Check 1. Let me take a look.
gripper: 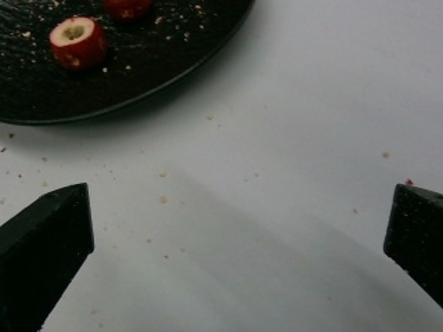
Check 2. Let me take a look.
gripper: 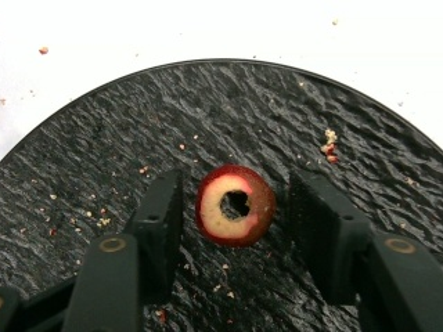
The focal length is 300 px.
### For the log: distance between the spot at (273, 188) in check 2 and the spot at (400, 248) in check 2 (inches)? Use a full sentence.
As the crow flies, the spot at (273, 188) in check 2 to the spot at (400, 248) in check 2 is 2.4 inches.

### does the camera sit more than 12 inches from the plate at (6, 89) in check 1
no

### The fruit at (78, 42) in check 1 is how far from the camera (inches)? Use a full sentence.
The scene depth at the fruit at (78, 42) in check 1 is 6.2 inches.

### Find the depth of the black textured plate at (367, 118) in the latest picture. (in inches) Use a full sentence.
The camera is separated from the black textured plate at (367, 118) in the latest picture by 4.5 inches.

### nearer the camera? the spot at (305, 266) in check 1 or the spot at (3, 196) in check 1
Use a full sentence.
Out of the spot at (305, 266) in check 1 and the spot at (3, 196) in check 1, closest to the camera is the spot at (305, 266) in check 1.

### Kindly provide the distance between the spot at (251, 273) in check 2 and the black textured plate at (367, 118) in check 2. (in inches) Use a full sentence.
A string stretched from the spot at (251, 273) in check 2 to the black textured plate at (367, 118) in check 2 would measure 2.9 inches.

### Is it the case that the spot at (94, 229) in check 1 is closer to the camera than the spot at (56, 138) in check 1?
yes

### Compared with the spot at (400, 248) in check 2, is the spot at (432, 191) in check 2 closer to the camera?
no

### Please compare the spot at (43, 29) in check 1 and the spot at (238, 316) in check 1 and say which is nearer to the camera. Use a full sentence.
Comparing the spot at (43, 29) in check 1 with the spot at (238, 316) in check 1, the nearer to the camera is the spot at (238, 316) in check 1.

